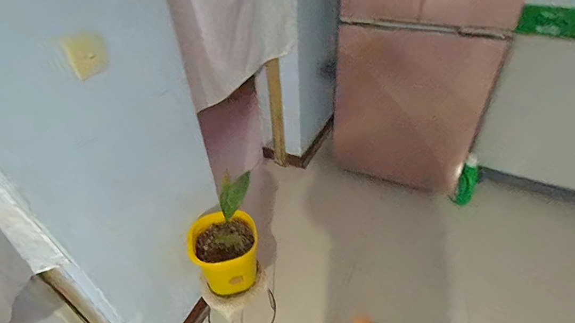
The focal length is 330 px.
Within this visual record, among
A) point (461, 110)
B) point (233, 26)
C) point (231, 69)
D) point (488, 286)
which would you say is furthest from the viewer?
point (488, 286)

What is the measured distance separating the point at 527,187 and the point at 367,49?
4.193ft

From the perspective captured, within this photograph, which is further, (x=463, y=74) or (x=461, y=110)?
(x=461, y=110)

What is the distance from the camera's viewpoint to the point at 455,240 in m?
2.09

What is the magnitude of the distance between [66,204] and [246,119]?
1.40m

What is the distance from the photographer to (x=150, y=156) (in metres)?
1.02

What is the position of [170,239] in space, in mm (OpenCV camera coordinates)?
(-410, 274, 1157)

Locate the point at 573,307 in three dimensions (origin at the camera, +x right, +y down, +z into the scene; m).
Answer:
(1.595, 0.815, 1.839)

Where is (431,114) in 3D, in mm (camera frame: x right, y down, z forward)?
(821, -269, 1881)

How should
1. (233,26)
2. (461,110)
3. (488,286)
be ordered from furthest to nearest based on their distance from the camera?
(488,286) → (461,110) → (233,26)

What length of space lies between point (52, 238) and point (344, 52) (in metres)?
1.42

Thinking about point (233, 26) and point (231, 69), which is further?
point (231, 69)

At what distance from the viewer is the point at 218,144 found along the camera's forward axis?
2.18m

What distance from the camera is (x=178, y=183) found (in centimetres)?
113.4

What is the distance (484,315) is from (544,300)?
13.12 inches

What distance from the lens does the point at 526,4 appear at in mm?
1293

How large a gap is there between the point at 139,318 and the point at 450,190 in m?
1.75

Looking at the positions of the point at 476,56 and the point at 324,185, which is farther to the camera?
the point at 324,185

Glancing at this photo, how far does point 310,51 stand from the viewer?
5.510 ft

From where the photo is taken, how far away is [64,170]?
780 millimetres

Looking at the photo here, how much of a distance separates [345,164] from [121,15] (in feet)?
5.02

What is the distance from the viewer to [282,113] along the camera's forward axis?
6.740ft

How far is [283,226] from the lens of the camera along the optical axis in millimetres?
1845
